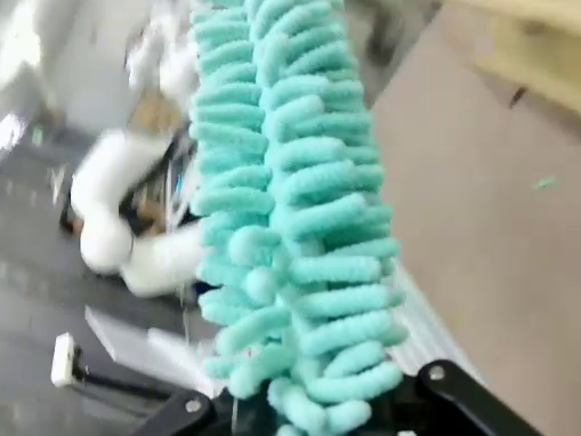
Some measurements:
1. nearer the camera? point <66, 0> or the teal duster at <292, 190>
The teal duster at <292, 190>, it seems.
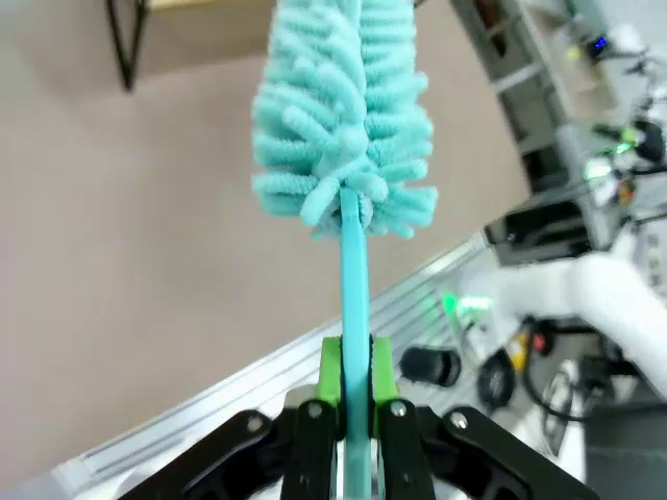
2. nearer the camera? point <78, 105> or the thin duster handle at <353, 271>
The thin duster handle at <353, 271>, it seems.
